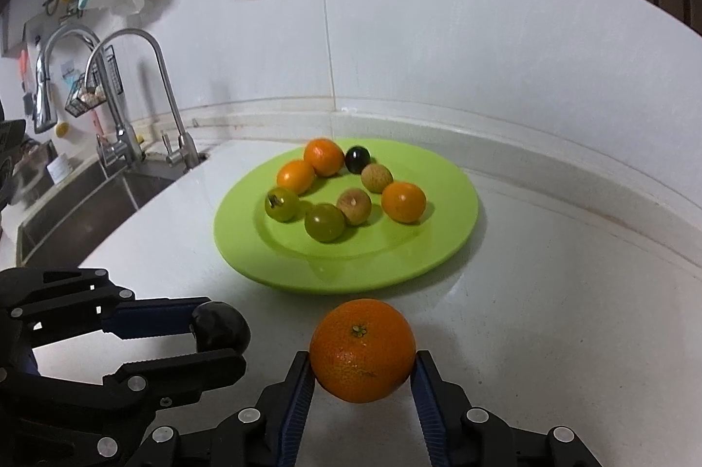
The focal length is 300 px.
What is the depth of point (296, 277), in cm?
17.9
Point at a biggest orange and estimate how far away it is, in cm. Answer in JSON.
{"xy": [362, 348], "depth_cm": 9.7}
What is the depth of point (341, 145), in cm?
30.5
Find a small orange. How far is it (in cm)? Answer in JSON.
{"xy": [324, 155], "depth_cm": 26.2}
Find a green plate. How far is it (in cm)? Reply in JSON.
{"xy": [378, 254], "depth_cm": 19.7}
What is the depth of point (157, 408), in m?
0.079
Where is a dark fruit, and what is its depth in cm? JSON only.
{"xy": [218, 326], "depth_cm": 11.3}
